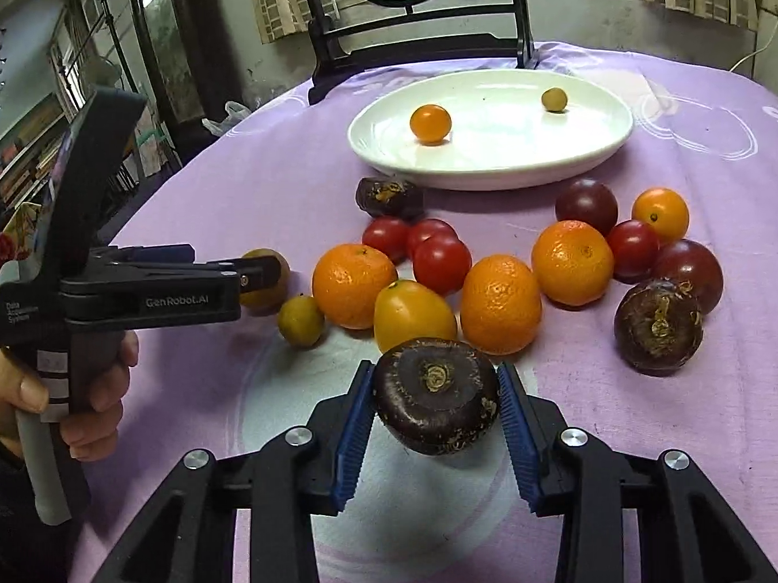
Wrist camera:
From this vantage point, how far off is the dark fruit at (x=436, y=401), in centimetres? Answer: 10.2
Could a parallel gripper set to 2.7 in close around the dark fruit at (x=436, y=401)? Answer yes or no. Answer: yes
